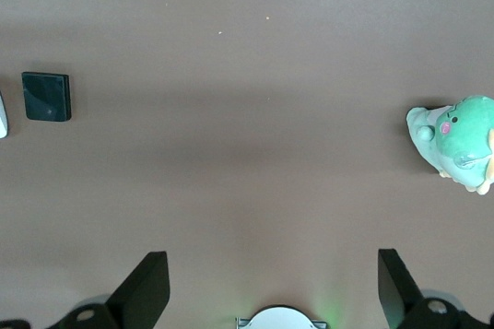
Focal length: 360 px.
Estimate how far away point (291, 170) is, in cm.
65.4
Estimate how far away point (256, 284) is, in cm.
71.7
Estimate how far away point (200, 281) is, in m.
0.719
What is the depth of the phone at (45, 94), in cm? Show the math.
True span ≈ 8.4 cm
Endpoints: (45, 73), (47, 120)
Span in the image = √((47 − 45)² + (120 − 73)²) = 47 px
Distance from the camera = focal length × true span / span in the image = 360 × 8.4 / 47 = 64.3 cm
